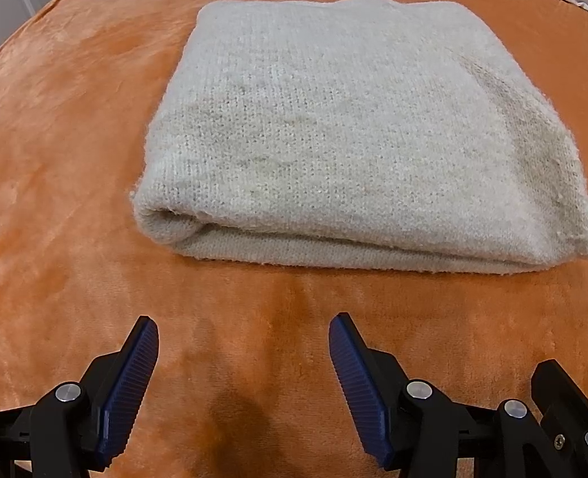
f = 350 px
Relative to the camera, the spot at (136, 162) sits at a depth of 212mm.
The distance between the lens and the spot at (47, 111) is 247mm.
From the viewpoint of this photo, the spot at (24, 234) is 179mm away.
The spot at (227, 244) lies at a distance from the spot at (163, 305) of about 45mm.
